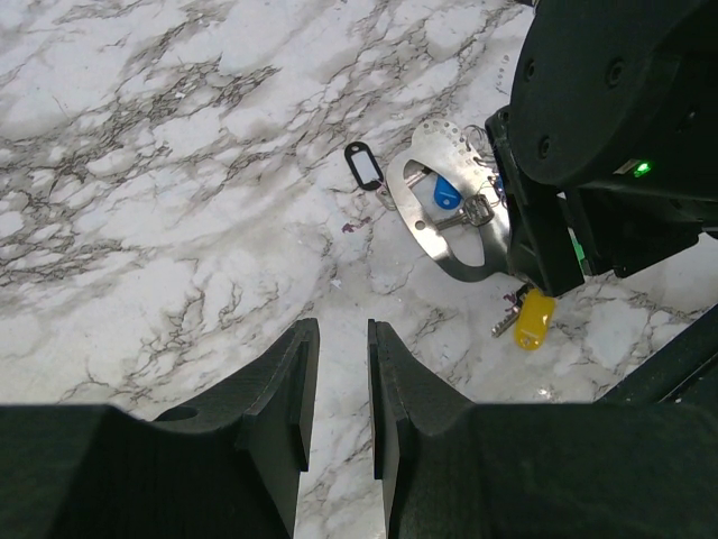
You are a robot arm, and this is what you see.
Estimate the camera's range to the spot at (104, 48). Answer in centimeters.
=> around 40.2 cm
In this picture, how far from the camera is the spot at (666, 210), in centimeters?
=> around 18.2 cm
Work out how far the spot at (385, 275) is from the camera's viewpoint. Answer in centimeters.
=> around 33.7 cm
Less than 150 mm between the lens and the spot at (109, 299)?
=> no
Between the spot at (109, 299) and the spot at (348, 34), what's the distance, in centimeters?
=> around 31.5 cm
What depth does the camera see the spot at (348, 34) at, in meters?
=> around 0.414 m
